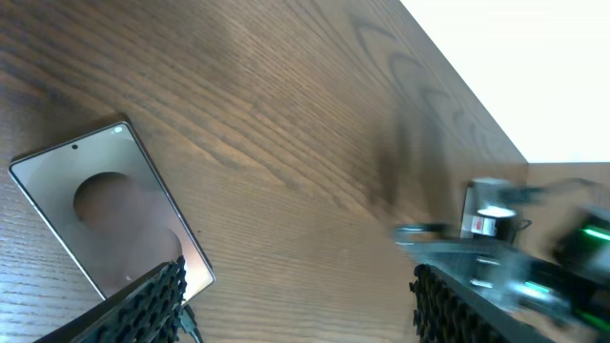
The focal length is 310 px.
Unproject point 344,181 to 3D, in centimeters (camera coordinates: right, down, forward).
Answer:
(5.1, 1.3, 42.3)

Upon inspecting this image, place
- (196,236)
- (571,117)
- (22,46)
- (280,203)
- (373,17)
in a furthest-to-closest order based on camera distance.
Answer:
(571,117), (373,17), (280,203), (196,236), (22,46)

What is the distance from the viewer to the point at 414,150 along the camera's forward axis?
54.1 centimetres

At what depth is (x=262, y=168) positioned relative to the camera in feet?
1.099

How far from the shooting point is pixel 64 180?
0.708 ft

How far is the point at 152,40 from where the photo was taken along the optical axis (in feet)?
0.850

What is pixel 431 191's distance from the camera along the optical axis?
1.927ft

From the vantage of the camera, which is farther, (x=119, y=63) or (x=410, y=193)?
(x=410, y=193)

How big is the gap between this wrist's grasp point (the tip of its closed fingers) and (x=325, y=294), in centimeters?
33.6

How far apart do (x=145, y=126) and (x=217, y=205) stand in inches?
3.79

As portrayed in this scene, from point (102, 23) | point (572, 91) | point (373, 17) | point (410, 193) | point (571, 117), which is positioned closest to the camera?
point (102, 23)

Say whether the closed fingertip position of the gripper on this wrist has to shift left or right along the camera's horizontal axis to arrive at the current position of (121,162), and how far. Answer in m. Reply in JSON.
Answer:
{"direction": "left", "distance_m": 0.142}

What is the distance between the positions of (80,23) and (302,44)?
21.8 centimetres

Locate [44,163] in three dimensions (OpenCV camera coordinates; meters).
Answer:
(-0.179, -0.006, 0.209)

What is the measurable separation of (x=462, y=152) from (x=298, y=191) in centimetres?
47.3

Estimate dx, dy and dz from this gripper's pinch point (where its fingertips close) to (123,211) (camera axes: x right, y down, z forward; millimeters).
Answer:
(-143, -3, 145)

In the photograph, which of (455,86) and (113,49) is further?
(455,86)

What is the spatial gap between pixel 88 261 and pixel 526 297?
0.403 meters

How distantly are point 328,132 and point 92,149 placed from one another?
0.256 m

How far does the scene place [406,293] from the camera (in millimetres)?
539

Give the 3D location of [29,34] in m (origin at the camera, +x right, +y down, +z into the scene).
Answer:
(-0.188, -0.093, 0.208)

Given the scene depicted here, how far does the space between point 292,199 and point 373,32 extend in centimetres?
27.9

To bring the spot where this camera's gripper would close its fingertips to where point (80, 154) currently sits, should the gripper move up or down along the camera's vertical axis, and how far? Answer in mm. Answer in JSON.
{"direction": "up", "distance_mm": 46}

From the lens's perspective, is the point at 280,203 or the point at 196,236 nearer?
the point at 196,236

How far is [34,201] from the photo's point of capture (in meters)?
0.207

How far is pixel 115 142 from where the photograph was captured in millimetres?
234

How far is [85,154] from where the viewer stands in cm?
22.3
